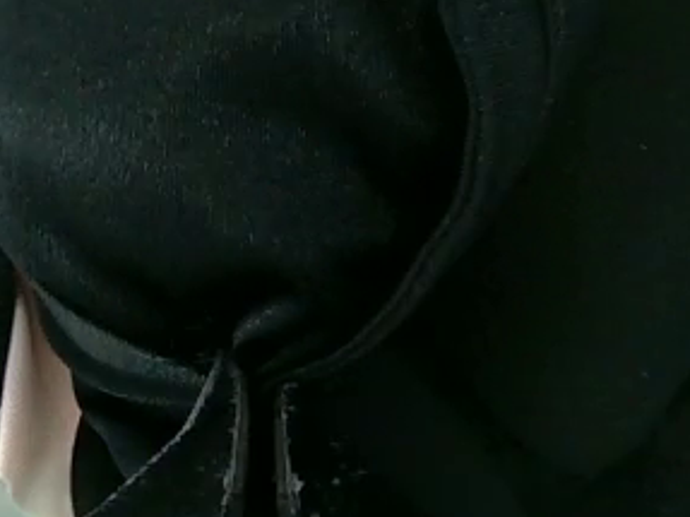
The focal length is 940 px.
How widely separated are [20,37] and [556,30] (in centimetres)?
7.1

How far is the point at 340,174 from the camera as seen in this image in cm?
12.4

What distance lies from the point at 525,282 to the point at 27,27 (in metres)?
0.083

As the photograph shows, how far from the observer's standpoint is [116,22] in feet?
0.394

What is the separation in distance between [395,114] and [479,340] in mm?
44

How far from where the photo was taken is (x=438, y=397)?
14.9cm

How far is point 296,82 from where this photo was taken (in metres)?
0.119

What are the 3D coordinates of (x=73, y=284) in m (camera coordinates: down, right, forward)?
(0.004, -0.038, 0.128)

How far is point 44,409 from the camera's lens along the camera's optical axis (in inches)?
6.22

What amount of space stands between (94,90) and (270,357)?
0.043 m

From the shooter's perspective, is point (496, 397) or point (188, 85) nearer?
point (188, 85)

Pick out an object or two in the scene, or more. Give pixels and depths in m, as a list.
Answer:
- black bra (234, 27): 0.118 m

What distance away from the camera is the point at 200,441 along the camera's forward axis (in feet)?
0.346

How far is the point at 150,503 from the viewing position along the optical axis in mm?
88

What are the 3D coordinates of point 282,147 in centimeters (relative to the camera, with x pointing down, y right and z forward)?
(-1.4, -0.8, 12.1)

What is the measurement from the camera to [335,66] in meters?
0.118

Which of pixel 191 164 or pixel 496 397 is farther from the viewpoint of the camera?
pixel 496 397

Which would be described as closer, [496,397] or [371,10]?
[371,10]
